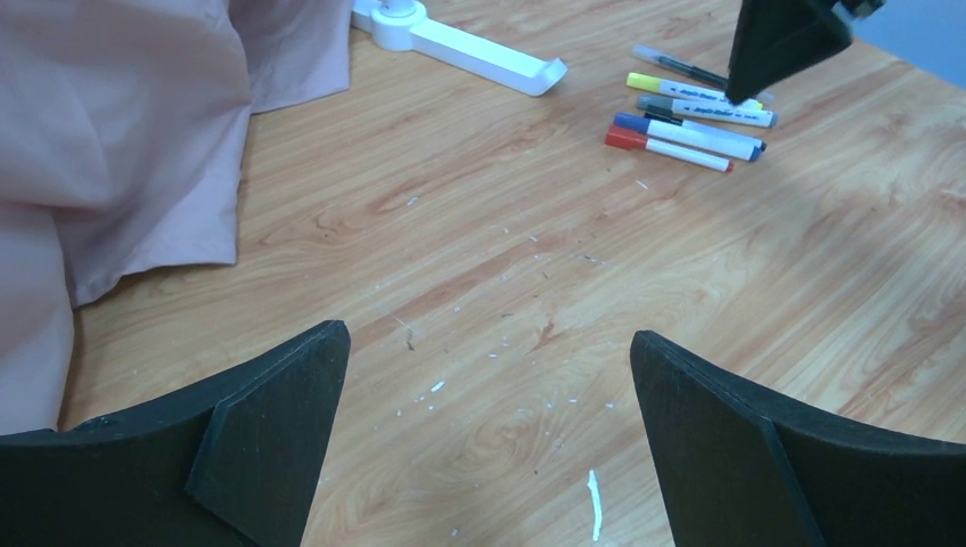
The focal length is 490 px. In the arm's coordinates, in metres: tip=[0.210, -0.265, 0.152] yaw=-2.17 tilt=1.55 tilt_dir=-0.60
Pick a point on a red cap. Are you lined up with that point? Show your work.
Red cap: pixel (625, 139)
Spot straight below the gripper: (487, 479)
Error right in the image ≈ 0.107 m
Error up in the image ≈ 0.268 m
Image right, in the arm's axes = (cos(yaw), sin(yaw)) = (cos(-2.17), sin(-2.17)) = (-0.564, -0.826)
Image up, in the arm's axes = (-sin(yaw), cos(yaw)) = (0.826, -0.564)
Move = error right · image right + error up · image up = 0.107 · (-0.564, -0.826) + 0.268 · (0.826, -0.564) = (0.161, -0.240) m
Goal = tip + move = (0.210, -0.265) + (0.161, -0.240) = (0.371, -0.505) m
Length of the move = √(0.161² + (-0.240)²) = 0.289 m
Lined up (within 0.02 m)? 0.289 ≥ 0.02, so no
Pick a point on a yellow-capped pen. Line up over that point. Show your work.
Yellow-capped pen: pixel (645, 82)
Spot straight below the gripper: (487, 479)
Error right in the image ≈ 0.138 m
Error up in the image ≈ 0.352 m
Image right, in the arm's axes = (cos(yaw), sin(yaw)) = (cos(-2.17), sin(-2.17)) = (-0.564, -0.826)
Image up, in the arm's axes = (-sin(yaw), cos(yaw)) = (0.826, -0.564)
Move = error right · image right + error up · image up = 0.138 · (-0.564, -0.826) + 0.352 · (0.826, -0.564) = (0.213, -0.313) m
Goal = tip + move = (0.210, -0.265) + (0.213, -0.313) = (0.423, -0.578) m
Length of the move = √(0.213² + (-0.313)²) = 0.379 m
Lined up to begin with (within 0.02 m)? 0.379 ≥ 0.02, so no
